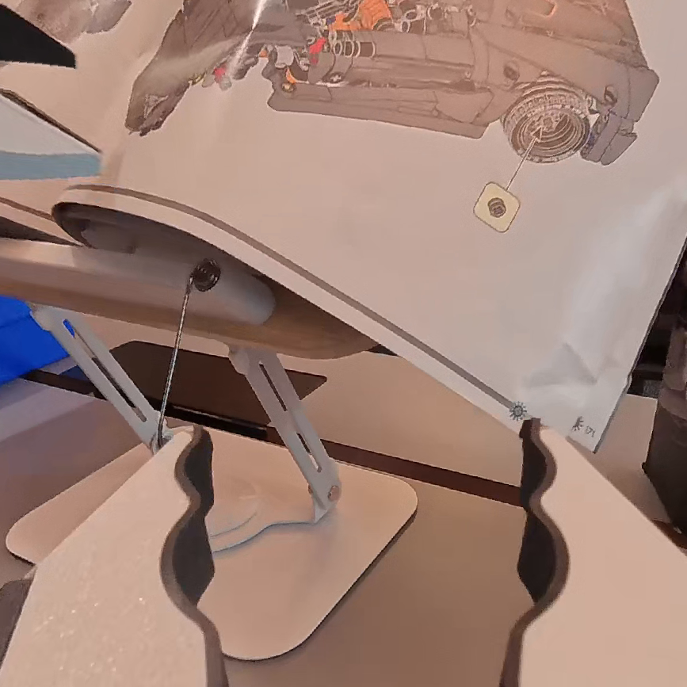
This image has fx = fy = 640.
I need to know if the point at (311, 608) is closer than 0.2 m to the camera.
A: No
B: Yes
A
What's the camera depth reading for the point at (346, 405)?
A: 1.698 m
B: 0.523 m
C: 0.943 m
D: 3.059 m
B
Of the point at (392, 372) and the point at (448, 538), which is a longer way from the camera?
A: the point at (448, 538)
B: the point at (392, 372)
B
How much is the distance from the point at (660, 593) to the point at (346, 405)?
A: 1.107 m
B: 0.702 m
C: 0.283 m
D: 0.446 m
D
The point at (660, 593) is it farther from camera than the point at (627, 157)?
A: No
B: Yes
A
